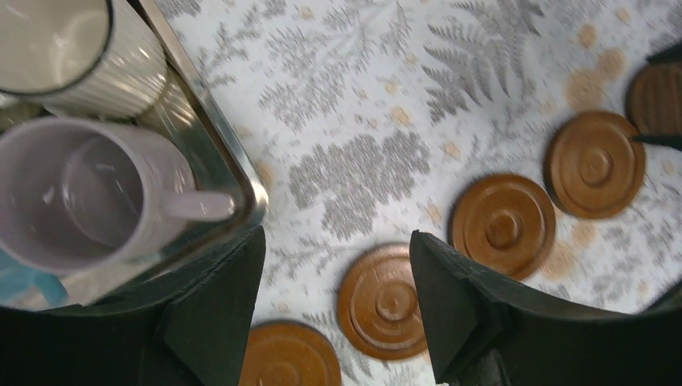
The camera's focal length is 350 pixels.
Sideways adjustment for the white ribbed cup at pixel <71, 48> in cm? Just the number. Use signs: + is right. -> -20.9
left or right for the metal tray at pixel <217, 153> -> left
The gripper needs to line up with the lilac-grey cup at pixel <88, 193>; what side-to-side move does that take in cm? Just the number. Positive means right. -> -20.4
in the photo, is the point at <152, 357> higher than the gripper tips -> no
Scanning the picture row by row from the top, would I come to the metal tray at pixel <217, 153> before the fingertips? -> yes
